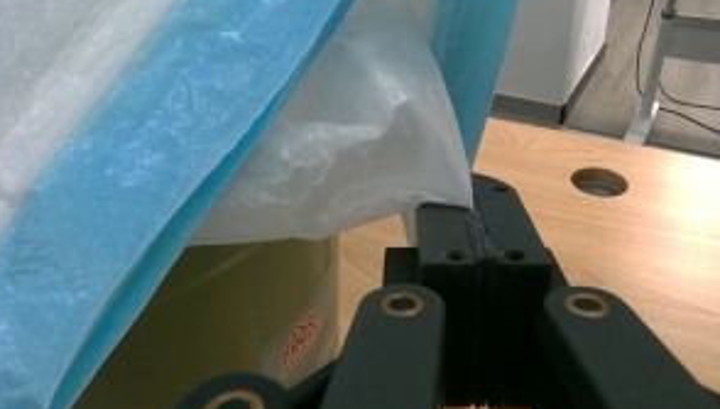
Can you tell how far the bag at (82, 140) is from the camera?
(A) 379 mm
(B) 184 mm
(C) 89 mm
C

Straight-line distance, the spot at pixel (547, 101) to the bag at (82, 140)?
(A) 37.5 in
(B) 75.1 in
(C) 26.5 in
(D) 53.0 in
B

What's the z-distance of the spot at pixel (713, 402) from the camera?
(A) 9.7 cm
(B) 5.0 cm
B

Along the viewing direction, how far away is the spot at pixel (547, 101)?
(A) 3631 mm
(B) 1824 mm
B

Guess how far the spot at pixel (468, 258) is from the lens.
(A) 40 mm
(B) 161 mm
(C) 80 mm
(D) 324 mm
C

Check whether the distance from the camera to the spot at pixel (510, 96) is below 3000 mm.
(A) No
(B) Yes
B

